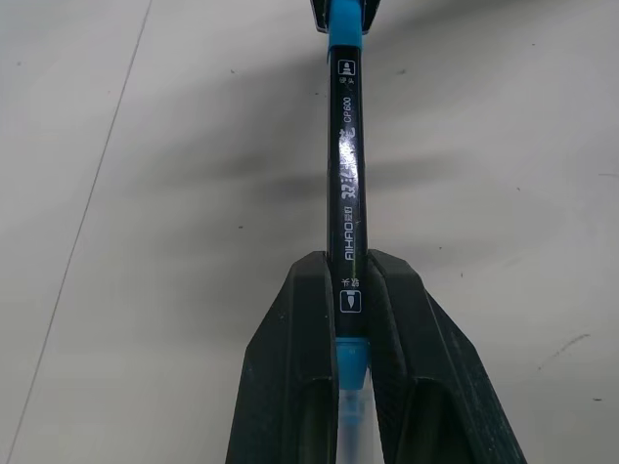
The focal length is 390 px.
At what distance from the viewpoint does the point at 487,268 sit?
0.153 meters

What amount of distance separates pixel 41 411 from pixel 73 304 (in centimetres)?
5.6

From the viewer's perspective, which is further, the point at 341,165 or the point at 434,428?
the point at 341,165

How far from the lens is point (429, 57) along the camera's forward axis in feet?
0.678

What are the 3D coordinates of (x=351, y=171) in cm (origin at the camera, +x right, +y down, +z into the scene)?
(1.1, -1.6, 10.0)

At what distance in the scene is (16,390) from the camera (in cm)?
20.5

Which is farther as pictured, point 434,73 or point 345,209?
point 434,73

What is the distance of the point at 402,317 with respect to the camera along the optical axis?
0.068 m

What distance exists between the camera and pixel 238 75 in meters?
0.255

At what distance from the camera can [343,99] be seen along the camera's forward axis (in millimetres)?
107

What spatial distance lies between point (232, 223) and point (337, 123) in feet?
0.362

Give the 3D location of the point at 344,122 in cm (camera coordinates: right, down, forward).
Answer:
(1.0, -3.0, 10.4)

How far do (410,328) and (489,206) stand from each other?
117mm

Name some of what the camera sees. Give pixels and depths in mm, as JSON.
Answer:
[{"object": "barrel", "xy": [347, 183], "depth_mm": 99}]

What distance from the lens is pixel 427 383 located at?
59 millimetres

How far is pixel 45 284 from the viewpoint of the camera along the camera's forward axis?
234 millimetres

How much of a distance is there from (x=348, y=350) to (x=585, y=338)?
0.100m

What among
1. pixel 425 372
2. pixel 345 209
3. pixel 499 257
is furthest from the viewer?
pixel 499 257
